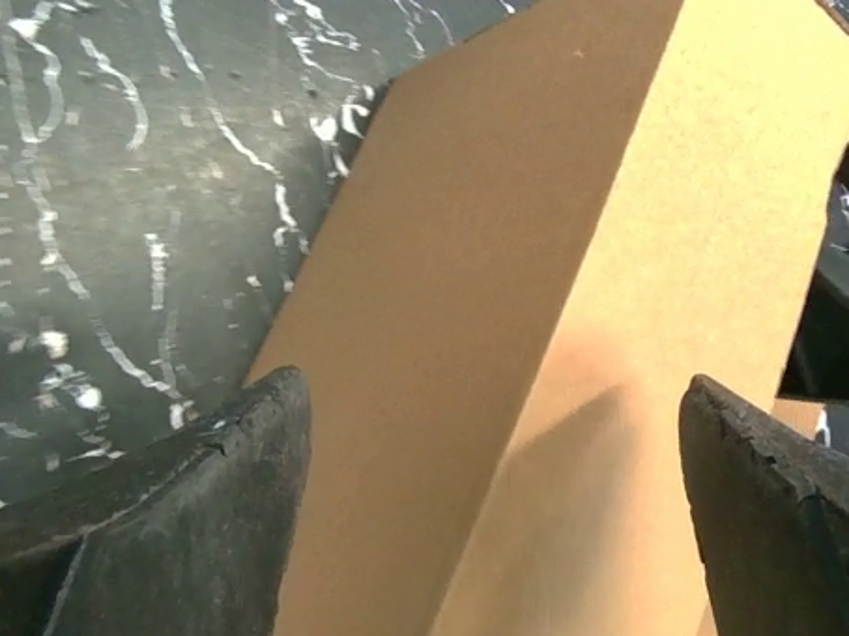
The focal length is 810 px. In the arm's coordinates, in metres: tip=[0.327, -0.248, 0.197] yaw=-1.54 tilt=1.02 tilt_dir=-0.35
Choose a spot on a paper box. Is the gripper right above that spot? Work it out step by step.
Paper box: at (567, 247)
Where the gripper would land: (442, 373)
Offset right in the image: about 0.019 m
Offset up in the image: about 0.025 m
Image right, in the arm's axes = (cos(yaw), sin(yaw)) = (cos(-1.54), sin(-1.54)) = (0.031, -1.000)
Image up, in the arm's axes = (-sin(yaw), cos(yaw)) = (1.000, 0.031)
Move = offset right * image right + offset up * image up = 0.019 * (0.031, -1.000) + 0.025 * (1.000, 0.031) = (0.026, -0.018) m
Target = tip + move = (0.327, -0.248) + (0.026, -0.018) = (0.353, -0.266) m
Length of the move = sqrt(0.026^2 + (-0.018)^2) = 0.032 m
Lined up (within 0.02 m)? 0.032 >= 0.02, so no
